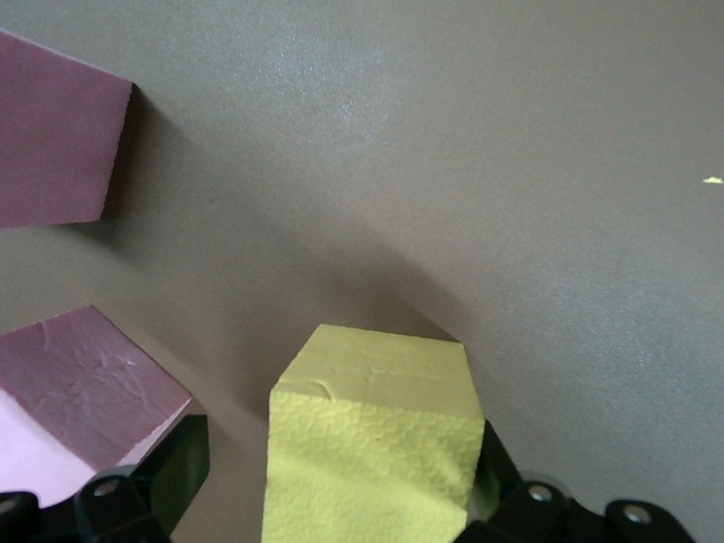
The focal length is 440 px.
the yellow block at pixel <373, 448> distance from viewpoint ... 12 centimeters
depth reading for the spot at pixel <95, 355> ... 18 centimeters
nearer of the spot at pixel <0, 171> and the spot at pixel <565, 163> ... the spot at pixel <0, 171>
